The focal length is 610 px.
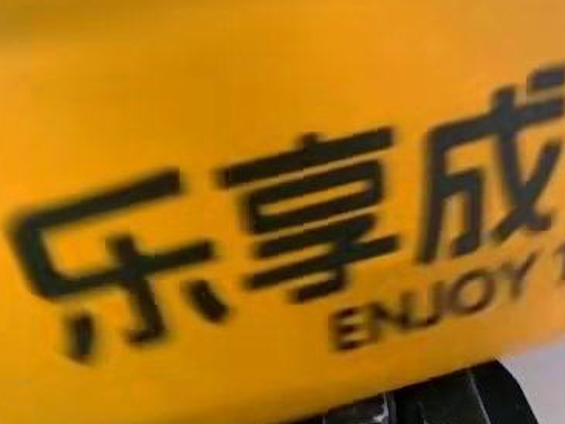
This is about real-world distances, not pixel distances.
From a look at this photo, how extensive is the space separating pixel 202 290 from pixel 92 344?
13mm

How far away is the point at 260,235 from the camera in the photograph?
6.4 centimetres

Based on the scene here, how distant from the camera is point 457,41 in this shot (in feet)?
0.199

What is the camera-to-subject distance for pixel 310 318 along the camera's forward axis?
6.5 centimetres

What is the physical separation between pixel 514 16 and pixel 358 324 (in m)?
0.035

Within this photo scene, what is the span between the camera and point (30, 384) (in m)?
0.067

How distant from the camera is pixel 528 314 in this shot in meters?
0.065

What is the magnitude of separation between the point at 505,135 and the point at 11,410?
6.1 cm

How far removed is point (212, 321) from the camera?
66 millimetres

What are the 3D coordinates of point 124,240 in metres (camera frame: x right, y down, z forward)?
(-0.016, 0.003, 0.063)

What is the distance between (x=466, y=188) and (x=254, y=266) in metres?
0.023

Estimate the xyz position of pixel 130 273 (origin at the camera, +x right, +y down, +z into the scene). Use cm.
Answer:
(-1.6, 0.6, 6.4)

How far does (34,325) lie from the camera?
2.56 inches

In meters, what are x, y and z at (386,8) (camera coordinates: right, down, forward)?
(0.010, -0.019, 0.059)

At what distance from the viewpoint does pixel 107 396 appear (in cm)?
6.9

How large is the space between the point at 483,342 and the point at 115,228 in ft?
0.135

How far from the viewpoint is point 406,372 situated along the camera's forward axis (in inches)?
2.58
